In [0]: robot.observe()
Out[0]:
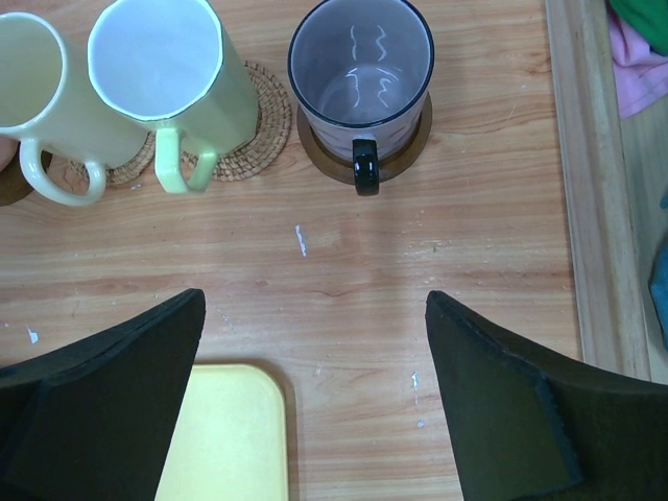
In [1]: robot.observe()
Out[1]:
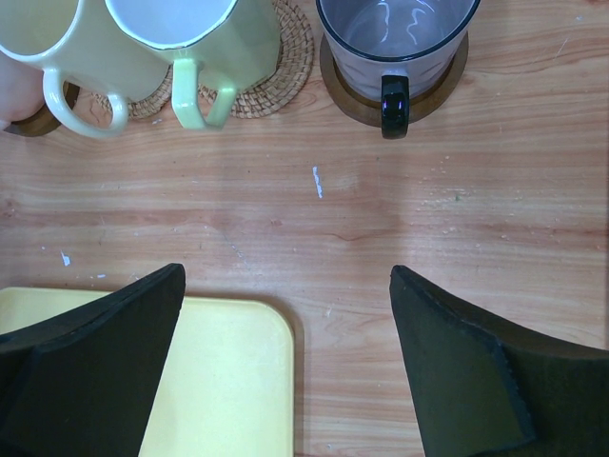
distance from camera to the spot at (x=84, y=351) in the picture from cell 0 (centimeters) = 9
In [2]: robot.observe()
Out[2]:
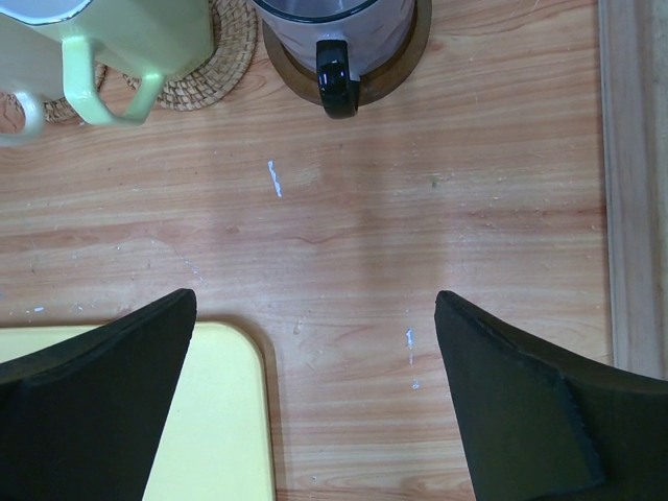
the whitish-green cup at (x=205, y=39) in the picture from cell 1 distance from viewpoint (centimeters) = 19
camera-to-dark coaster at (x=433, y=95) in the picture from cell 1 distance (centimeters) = 27
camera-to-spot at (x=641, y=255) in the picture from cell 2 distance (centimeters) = 22
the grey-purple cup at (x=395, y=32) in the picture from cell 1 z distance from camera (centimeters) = 28
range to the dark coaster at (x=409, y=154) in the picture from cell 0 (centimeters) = 32
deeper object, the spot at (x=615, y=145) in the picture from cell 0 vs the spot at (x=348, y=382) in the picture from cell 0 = spot at (x=348, y=382) in the picture from cell 0
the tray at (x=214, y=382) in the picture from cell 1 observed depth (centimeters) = 32
